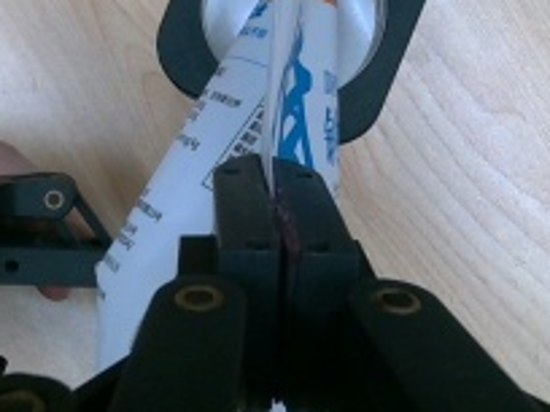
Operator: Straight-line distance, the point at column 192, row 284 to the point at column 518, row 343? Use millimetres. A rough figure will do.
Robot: 239
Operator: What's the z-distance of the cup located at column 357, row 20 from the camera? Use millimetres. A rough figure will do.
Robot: 184
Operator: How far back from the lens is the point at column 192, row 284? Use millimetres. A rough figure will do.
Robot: 75
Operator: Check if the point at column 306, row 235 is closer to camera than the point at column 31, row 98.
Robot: Yes.
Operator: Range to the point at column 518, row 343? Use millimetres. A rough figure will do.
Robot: 276
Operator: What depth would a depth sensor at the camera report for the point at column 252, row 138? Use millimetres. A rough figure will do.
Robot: 130
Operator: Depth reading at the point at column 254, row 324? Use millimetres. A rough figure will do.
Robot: 82
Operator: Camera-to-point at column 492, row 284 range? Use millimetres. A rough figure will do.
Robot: 274
